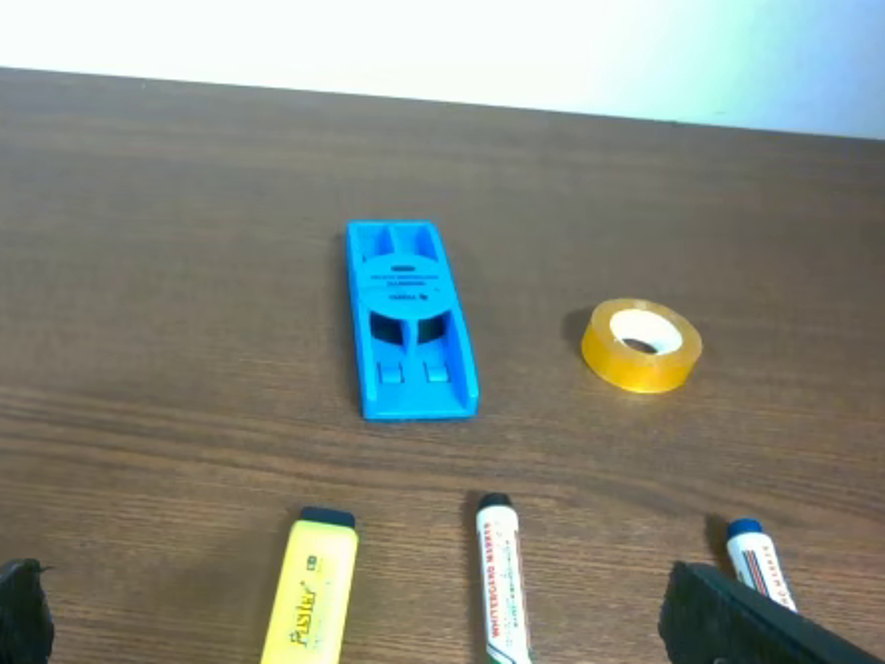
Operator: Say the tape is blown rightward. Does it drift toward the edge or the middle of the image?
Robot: the edge
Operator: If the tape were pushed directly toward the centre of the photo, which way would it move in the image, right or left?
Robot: left
